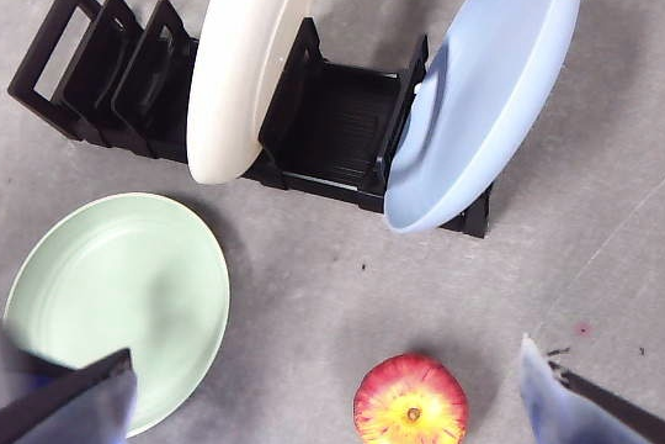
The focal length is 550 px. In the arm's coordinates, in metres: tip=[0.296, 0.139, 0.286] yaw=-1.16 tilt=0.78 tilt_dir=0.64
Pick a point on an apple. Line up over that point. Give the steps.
Apple: at (410, 415)
Where the gripper would land: (408, 433)
Error right in the image ≈ 0.002 m
Error up in the image ≈ 0.010 m
Image right, in the arm's axes = (cos(yaw), sin(yaw)) = (cos(-1.16), sin(-1.16)) = (0.399, -0.917)
Image up, in the arm's axes = (-sin(yaw), cos(yaw)) = (0.917, 0.399)
Move = error right × image right + error up × image up = 0.002 × (0.399, -0.917) + 0.010 × (0.917, 0.399) = (0.010, 0.002) m
Target = tip + move = (0.296, 0.139) + (0.010, 0.002) = (0.306, 0.141) m
Length of the move = √(0.010² + 0.002²) = 0.010 m
Lined up before the move (within 0.02 m)? 0.010 < 0.02, so yes
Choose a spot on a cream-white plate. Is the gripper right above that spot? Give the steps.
Cream-white plate: at (244, 68)
Where the gripper would land: (408, 433)
Error right in the image ≈ -0.072 m
Error up in the image ≈ 0.183 m
Image right, in the arm's axes = (cos(yaw), sin(yaw)) = (cos(-1.16), sin(-1.16)) = (0.399, -0.917)
Image up, in the arm's axes = (-sin(yaw), cos(yaw)) = (0.917, 0.399)
Move = error right × image right + error up × image up = -0.072 × (0.399, -0.917) + 0.183 × (0.917, 0.399) = (0.139, 0.139) m
Target = tip + move = (0.296, 0.139) + (0.139, 0.139) = (0.435, 0.278) m
Length of the move = √(0.139² + 0.139²) = 0.197 m
Lined up (within 0.02 m)? 0.197 ≥ 0.02, so no
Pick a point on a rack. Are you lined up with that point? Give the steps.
Rack: at (78, 63)
Where the gripper would land: (408, 433)
Error right in the image ≈ -0.261 m
Error up in the image ≈ 0.296 m
Image right, in the arm's axes = (cos(yaw), sin(yaw)) = (cos(-1.16), sin(-1.16)) = (0.399, -0.917)
Image up, in the arm's axes = (-sin(yaw), cos(yaw)) = (0.917, 0.399)
Move = error right × image right + error up × image up = -0.261 × (0.399, -0.917) + 0.296 × (0.917, 0.399) = (0.167, 0.357) m
Target = tip + move = (0.296, 0.139) + (0.167, 0.357) = (0.463, 0.496) m
Length of the move = √(0.167² + 0.357²) = 0.394 m
Lined up (within 0.02 m)? 0.394 ≥ 0.02, so no
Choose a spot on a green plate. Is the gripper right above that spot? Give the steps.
Green plate: at (120, 302)
Where the gripper would land: (408, 433)
Error right in the image ≈ -0.240 m
Error up in the image ≈ 0.110 m
Image right, in the arm's axes = (cos(yaw), sin(yaw)) = (cos(-1.16), sin(-1.16)) = (0.399, -0.917)
Image up, in the arm's axes = (-sin(yaw), cos(yaw)) = (0.917, 0.399)
Move = error right × image right + error up × image up = -0.240 × (0.399, -0.917) + 0.110 × (0.917, 0.399) = (0.005, 0.264) m
Target = tip + move = (0.296, 0.139) + (0.005, 0.264) = (0.301, 0.403) m
Length of the move = √(0.005² + 0.264²) = 0.264 m
Lined up (within 0.02 m)? 0.264 ≥ 0.02, so no
